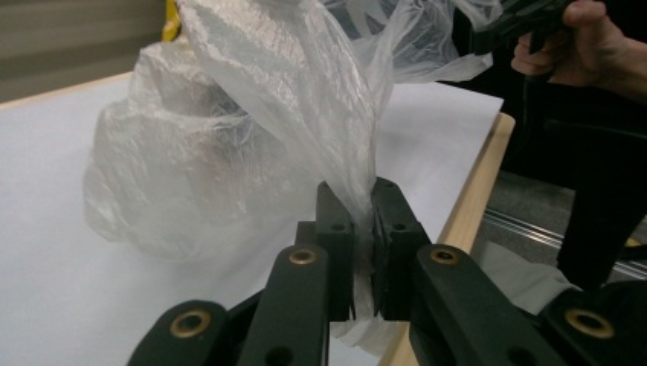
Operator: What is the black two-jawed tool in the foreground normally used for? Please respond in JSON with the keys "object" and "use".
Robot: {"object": "gripper", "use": "grasping and holding objects"}
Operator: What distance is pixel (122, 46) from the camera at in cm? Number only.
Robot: 159.9
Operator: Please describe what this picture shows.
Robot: A black gripper pinches crumpled, translucent plastic above a white-topped table with a wooden edge, while a person's hand holds a black device in the background.
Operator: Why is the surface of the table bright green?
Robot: The surface of the table is white, not bright green.
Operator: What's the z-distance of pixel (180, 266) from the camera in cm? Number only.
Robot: 24.0
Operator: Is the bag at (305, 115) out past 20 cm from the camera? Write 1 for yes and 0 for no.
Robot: 0
